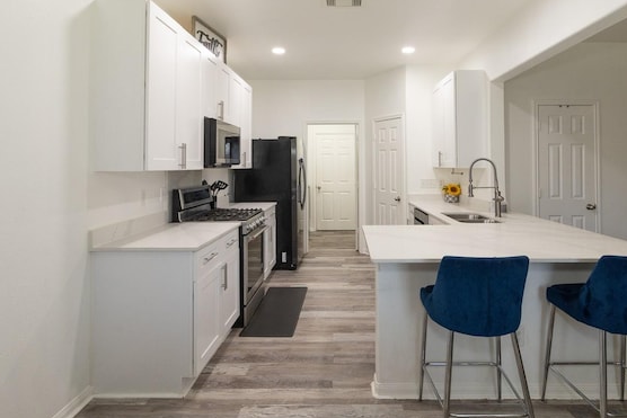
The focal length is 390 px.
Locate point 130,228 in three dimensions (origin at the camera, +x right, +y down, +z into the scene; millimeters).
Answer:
(-1254, 130, 2701)

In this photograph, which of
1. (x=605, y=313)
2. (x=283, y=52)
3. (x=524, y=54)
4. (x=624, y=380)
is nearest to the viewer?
(x=605, y=313)

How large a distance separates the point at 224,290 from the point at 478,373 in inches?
69.7

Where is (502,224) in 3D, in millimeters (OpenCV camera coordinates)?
(1499, 124, 3037)

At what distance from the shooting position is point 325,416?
6.93 feet

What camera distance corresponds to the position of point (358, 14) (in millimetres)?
3469

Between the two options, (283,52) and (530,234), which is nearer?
(530,234)

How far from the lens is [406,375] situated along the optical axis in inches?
89.0

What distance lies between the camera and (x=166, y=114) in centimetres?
252

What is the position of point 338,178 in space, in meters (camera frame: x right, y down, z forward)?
(0.58, -0.69, 8.79)

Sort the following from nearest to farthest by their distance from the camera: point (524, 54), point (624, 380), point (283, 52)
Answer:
point (624, 380) < point (524, 54) < point (283, 52)

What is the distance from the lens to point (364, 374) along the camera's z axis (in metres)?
2.53

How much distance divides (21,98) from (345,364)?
2375 mm

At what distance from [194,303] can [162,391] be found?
544 millimetres

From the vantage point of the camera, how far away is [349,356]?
279cm

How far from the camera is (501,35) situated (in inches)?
145

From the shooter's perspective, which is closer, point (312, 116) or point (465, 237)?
point (465, 237)

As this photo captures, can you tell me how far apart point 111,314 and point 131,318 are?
0.12m

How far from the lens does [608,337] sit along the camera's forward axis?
221 cm

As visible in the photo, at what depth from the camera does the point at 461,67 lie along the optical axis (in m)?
4.88

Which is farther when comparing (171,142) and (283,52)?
(283,52)

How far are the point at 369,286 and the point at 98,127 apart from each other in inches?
124

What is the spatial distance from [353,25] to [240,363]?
3.17 m
